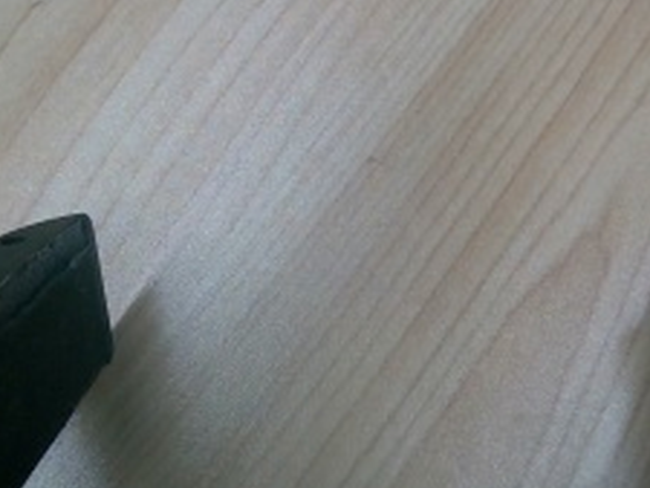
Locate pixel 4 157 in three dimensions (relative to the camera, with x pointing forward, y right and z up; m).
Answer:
(0.113, -0.055, 0.015)

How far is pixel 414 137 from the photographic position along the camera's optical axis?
109 millimetres

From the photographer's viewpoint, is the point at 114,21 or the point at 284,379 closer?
the point at 284,379

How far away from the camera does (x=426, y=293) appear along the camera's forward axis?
0.098 m

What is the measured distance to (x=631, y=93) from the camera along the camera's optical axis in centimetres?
11.0

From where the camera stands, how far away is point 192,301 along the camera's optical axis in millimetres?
100

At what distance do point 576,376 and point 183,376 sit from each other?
59 millimetres

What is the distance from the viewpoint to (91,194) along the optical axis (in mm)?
109

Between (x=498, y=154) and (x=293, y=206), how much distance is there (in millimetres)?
36

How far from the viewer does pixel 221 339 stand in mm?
97

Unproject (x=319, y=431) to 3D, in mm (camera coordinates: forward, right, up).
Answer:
(90, -1, -27)

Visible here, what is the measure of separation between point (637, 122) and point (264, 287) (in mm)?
71

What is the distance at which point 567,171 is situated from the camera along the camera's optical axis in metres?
0.104

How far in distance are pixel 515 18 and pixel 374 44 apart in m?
0.028

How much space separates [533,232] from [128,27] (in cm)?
8.5

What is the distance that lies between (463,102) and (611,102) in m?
0.027

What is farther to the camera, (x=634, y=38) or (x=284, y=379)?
(x=634, y=38)

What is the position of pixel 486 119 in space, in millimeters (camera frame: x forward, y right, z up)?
(110, 29, 22)

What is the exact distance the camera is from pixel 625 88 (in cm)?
11.1

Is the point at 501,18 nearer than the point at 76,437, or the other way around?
the point at 76,437

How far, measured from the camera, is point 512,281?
0.097 metres
